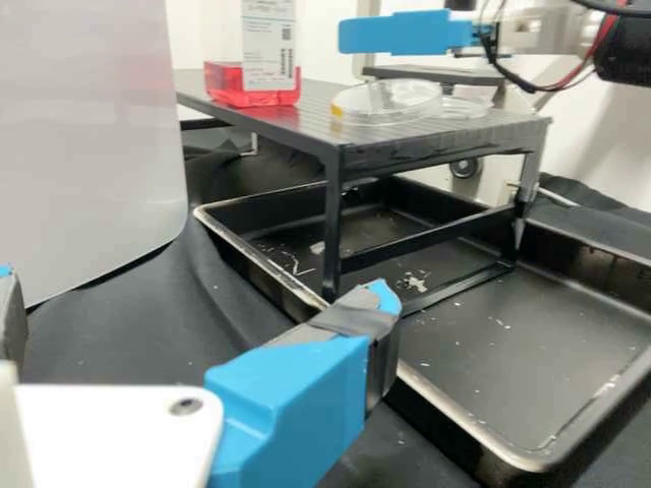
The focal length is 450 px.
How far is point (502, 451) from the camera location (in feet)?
0.701

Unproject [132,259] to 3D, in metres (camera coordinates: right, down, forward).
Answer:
(-0.182, 0.013, 0.438)

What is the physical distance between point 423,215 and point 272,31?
29.7 centimetres

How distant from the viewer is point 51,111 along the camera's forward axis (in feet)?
1.128

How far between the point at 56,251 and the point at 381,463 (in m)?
0.303

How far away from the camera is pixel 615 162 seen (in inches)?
27.33

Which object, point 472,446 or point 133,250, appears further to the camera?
point 133,250

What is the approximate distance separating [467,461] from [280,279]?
0.601 ft

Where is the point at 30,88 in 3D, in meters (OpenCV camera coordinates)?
(-0.209, -0.112, 0.329)

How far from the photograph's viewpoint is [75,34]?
0.343 m

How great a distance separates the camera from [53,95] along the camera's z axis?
342 mm

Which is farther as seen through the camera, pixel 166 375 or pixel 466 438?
pixel 166 375

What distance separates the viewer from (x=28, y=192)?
34.9cm

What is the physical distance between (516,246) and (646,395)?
0.635ft

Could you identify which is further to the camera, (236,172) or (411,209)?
(236,172)

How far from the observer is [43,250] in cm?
36.9

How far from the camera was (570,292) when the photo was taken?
436mm

